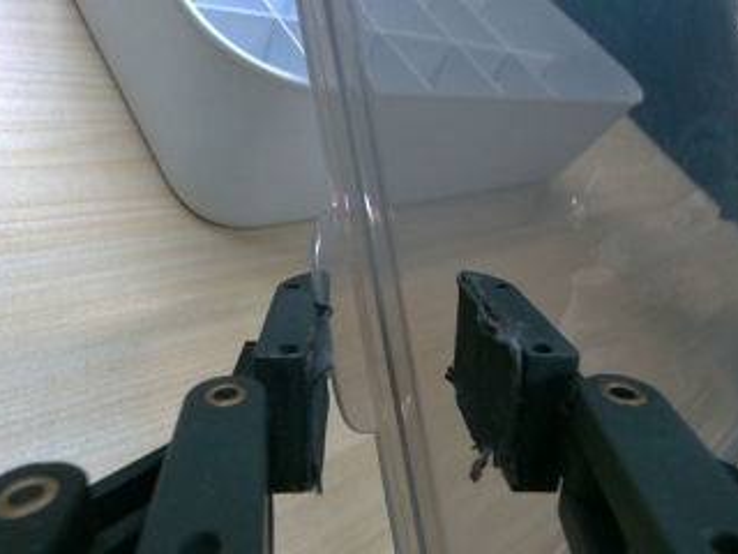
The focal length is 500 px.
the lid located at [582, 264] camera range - 8.9 inches
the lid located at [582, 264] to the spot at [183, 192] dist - 6.8 inches
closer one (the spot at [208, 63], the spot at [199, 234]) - The spot at [208, 63]
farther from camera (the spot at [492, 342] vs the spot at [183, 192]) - The spot at [183, 192]
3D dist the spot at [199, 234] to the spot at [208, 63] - 2.8 inches
